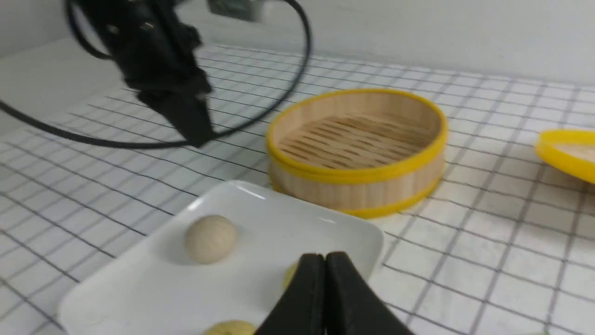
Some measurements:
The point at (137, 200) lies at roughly 0.565 metres from the camera.
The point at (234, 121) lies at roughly 0.721 metres from the camera.
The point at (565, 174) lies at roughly 0.489 metres from the camera.
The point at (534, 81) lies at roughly 0.702 metres from the camera.
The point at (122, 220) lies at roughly 0.529 metres from the camera.
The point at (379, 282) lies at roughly 0.391 metres from the camera.
